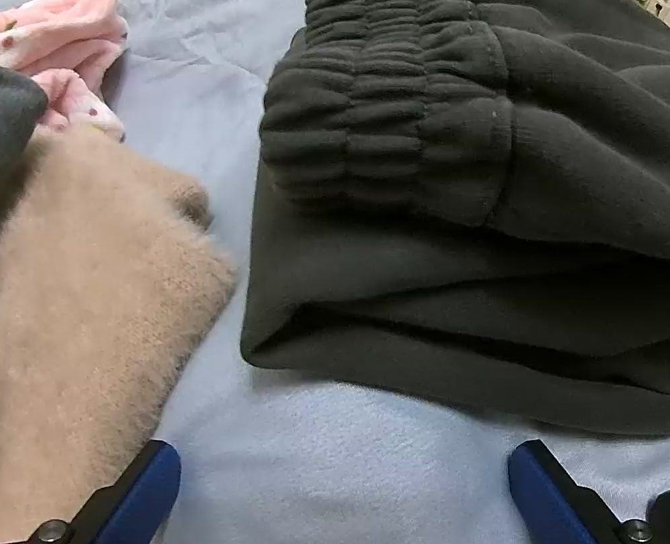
Operator: What distance is the bed at (193, 55) from the camera at in cm? Roughly is fine.
Robot: Its depth is about 27cm.
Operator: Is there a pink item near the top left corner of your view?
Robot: Yes, there is a pink item near the top left corner.
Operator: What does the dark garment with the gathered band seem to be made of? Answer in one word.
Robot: Fabric
Operator: In this picture, how far from the camera is the dark pants at (522, 202) in cm? Roughly is fine.
Robot: The dark pants at (522, 202) sit about 7cm away.
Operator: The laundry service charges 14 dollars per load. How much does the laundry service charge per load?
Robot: 14 dollars
Operator: Is it the fuzzy tan sweater at (80, 322) or the pale blue cloth at (354, 523) that's closer to the camera?
Robot: The pale blue cloth is closer to the camera.
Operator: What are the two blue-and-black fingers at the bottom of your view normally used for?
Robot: Gripping and picking things up
